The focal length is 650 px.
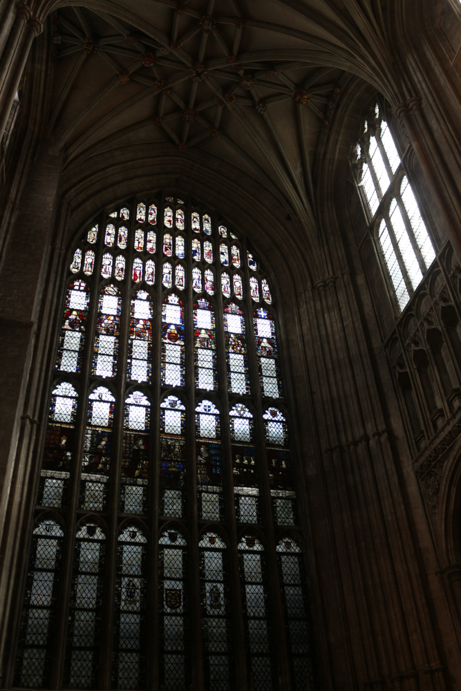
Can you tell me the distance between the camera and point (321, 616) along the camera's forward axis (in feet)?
37.2

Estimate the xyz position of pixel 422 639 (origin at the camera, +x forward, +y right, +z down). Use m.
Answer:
(9.94, 2.95, 4.52)

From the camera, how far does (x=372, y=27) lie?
509 inches

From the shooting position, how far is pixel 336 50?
1360 centimetres

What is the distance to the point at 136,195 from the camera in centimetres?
1739

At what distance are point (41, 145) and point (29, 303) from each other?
5350mm

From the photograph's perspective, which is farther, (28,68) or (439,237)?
(28,68)

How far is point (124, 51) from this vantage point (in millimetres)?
14961

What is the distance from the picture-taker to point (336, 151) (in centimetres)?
1628

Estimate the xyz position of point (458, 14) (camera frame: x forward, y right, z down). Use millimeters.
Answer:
(11547, 4073, -5919)

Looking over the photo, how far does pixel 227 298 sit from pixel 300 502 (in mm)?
5532

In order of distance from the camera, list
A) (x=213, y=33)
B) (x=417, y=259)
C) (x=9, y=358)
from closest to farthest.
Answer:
(x=9, y=358) → (x=417, y=259) → (x=213, y=33)

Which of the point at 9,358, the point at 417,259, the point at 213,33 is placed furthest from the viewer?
the point at 213,33

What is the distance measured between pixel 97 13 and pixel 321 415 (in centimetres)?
988

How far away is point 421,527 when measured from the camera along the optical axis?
1083 cm

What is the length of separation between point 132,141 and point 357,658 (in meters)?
13.3

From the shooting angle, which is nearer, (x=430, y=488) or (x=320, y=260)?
(x=430, y=488)

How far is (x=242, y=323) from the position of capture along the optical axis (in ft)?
51.4

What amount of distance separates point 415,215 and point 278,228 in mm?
4832

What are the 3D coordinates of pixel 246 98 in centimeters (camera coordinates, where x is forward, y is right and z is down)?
(1619, 40, -619)

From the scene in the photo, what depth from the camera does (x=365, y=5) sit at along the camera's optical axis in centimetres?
1301

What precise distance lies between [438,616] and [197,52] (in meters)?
13.0

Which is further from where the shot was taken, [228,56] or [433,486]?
[228,56]
